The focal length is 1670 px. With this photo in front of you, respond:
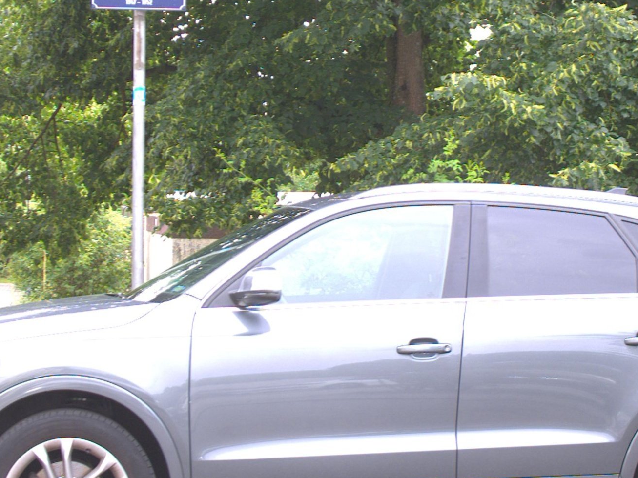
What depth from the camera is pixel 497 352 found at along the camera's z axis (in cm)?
649

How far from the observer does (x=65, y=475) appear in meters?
6.26

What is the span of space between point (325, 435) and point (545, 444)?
0.86 m

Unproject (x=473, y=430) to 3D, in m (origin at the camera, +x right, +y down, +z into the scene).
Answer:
(0.59, 0.73, 6.44)

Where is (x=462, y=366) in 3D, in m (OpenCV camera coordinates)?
(0.55, 0.48, 6.40)

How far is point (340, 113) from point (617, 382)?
6843 millimetres

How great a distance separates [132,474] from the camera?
249 inches

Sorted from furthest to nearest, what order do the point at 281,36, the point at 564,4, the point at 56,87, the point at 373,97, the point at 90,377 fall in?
1. the point at 56,87
2. the point at 373,97
3. the point at 281,36
4. the point at 564,4
5. the point at 90,377

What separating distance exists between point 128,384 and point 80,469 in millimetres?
364

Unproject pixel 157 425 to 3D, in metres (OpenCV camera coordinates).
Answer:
(-0.60, 0.69, 6.26)

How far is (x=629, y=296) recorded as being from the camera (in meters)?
7.63

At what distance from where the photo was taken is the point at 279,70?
1219cm

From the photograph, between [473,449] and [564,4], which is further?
[564,4]

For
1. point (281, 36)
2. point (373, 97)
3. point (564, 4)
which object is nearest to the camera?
point (564, 4)

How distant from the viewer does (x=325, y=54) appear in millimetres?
10442

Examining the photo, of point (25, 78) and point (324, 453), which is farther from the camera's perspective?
point (25, 78)

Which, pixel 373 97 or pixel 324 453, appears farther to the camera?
pixel 373 97

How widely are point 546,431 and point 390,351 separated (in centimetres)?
69

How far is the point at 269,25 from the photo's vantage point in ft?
40.2

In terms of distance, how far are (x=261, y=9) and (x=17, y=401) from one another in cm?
678

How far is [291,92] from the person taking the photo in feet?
40.2

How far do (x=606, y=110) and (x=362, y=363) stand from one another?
4.36 meters

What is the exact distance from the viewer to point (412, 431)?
6438 millimetres
